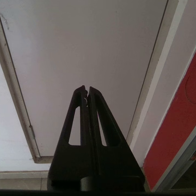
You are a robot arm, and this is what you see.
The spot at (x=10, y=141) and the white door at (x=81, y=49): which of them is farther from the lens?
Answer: The spot at (x=10, y=141) sits farther back.
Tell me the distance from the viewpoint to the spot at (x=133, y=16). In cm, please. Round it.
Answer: It's roughly 57 centimeters from the lens.
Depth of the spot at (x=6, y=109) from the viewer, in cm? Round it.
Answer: 71 centimeters.
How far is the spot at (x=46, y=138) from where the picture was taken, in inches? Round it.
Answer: Its depth is about 37 inches.
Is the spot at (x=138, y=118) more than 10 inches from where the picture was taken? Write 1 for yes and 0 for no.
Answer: 1
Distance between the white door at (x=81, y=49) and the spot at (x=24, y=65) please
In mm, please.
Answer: About 218 millimeters apart.
